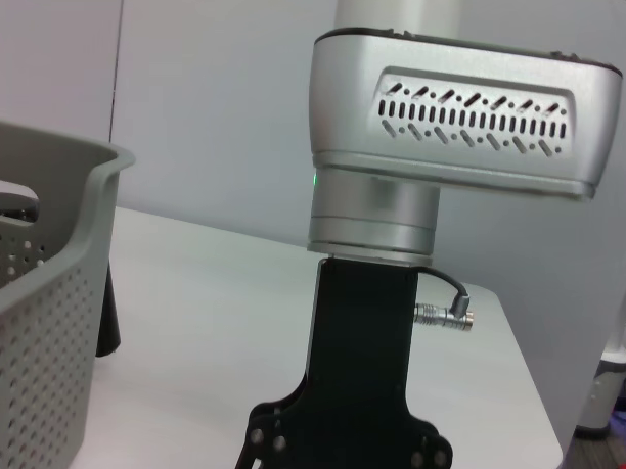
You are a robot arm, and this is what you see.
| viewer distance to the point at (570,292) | 0.889 m |
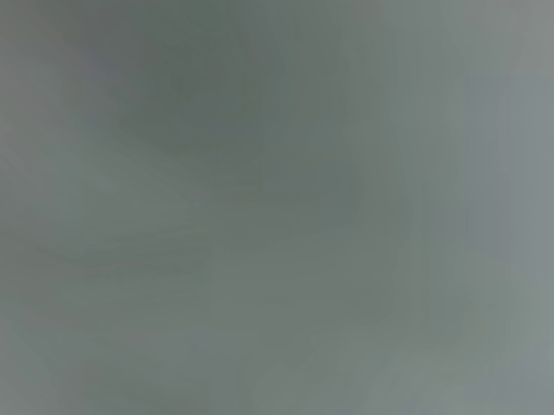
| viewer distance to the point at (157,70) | 0.214 m |
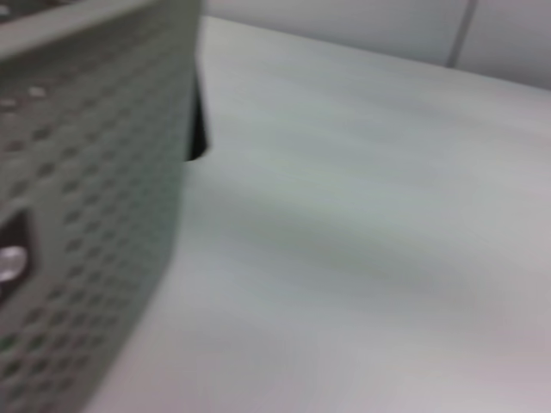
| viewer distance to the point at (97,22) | 0.123 m |
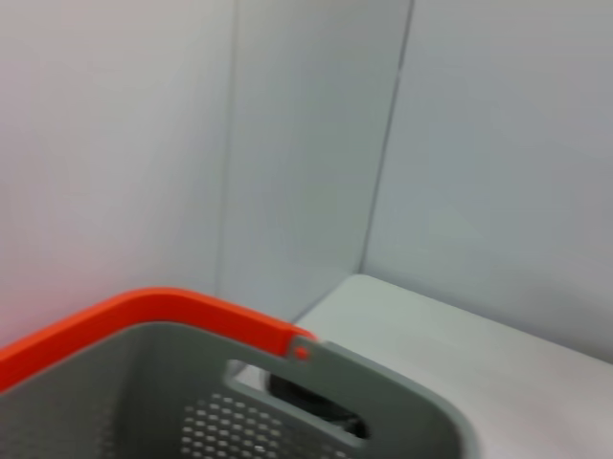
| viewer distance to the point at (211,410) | 0.440 m |
